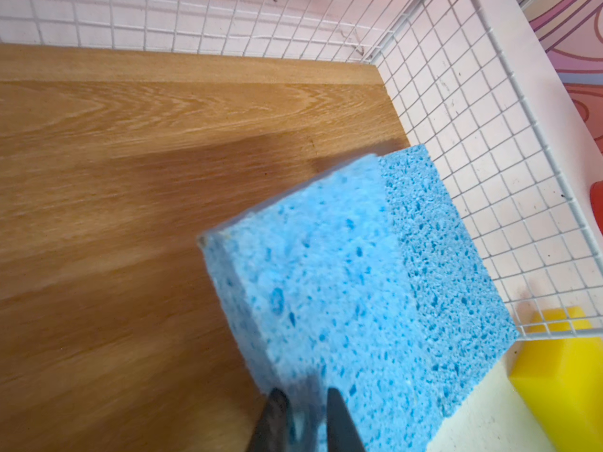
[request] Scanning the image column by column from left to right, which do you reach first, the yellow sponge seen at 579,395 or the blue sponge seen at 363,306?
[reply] the blue sponge
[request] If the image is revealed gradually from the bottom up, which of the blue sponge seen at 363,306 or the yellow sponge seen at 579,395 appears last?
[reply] the blue sponge
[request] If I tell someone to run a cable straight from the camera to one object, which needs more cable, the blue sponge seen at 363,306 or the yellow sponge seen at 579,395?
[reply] the yellow sponge
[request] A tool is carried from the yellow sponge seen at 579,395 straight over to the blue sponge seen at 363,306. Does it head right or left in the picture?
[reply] left
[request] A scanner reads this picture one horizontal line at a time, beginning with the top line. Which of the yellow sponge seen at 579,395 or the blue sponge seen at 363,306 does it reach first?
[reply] the blue sponge
